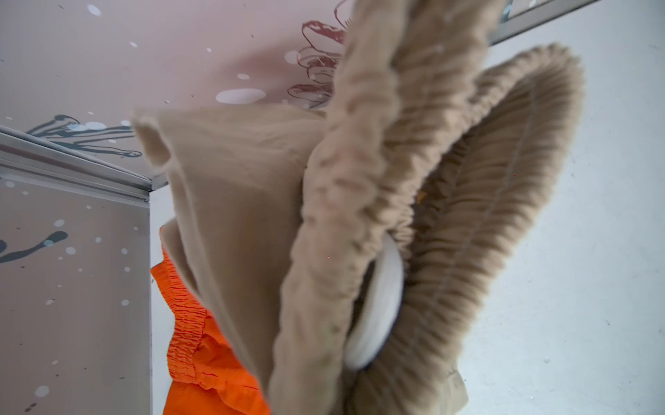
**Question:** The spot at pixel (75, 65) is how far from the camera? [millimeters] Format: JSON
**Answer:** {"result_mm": 241}

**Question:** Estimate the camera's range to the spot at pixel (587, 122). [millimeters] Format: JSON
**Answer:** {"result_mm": 243}

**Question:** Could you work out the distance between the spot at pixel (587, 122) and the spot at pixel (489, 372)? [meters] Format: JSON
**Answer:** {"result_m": 0.259}

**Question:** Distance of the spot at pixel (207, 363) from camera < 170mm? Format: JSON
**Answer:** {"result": false}

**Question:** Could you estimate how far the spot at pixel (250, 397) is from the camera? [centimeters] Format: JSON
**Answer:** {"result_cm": 24.7}

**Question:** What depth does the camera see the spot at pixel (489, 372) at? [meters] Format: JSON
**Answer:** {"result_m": 0.224}

